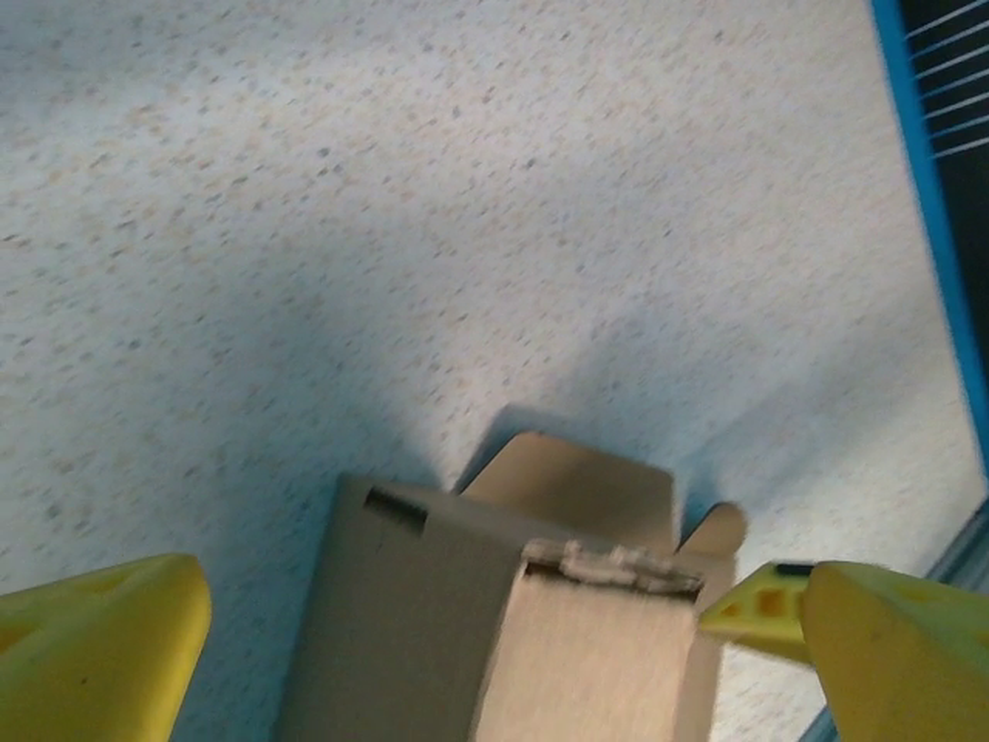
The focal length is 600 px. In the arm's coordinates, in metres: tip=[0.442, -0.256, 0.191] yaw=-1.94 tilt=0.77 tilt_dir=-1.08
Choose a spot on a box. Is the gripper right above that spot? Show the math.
Box: pixel (502, 611)
Where the gripper would land: (272, 485)
Error right in the image ≈ 0.014 m
Error up in the image ≈ -0.011 m
Image right, in the arm's axes = (cos(yaw), sin(yaw)) = (cos(-1.94), sin(-1.94)) = (-0.361, -0.933)
Image up, in the arm's axes = (-sin(yaw), cos(yaw)) = (0.933, -0.361)
Move = error right * image right + error up * image up = 0.014 * (-0.361, -0.933) + (-0.011) * (0.933, -0.361) = (-0.015, -0.009) m
Goal = tip + move = (0.442, -0.256) + (-0.015, -0.009) = (0.427, -0.265) m
Length of the move = sqrt((-0.015)^2 + (-0.009)^2) = 0.017 m
Lined up (within 0.02 m)? 0.017 < 0.02, so yes
